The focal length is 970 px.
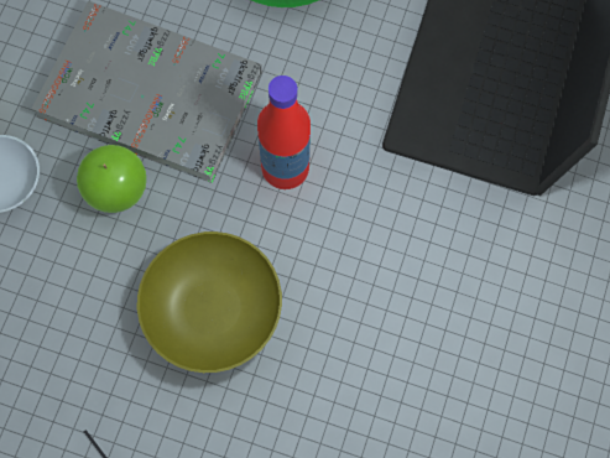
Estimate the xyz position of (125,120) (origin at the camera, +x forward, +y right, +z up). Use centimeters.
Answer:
(120.8, -22.1, 13.4)

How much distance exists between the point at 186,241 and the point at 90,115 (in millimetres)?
206

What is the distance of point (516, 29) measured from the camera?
1264 millimetres

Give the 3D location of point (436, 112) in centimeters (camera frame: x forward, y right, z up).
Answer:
(123.0, 16.7, 14.9)

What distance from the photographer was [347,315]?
1.165m

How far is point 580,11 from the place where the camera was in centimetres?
127.4

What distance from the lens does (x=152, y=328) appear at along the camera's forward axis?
1134 mm

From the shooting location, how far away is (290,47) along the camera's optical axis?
126.7cm

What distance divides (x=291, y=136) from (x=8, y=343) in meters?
0.416

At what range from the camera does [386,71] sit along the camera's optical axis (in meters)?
1.259

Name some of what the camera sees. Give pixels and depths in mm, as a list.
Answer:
- bowl [209,302]: 1165 mm
- bottle [283,136]: 1062 mm

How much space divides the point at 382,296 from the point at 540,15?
436mm

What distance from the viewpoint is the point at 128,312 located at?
116.5 cm

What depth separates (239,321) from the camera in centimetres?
115.8
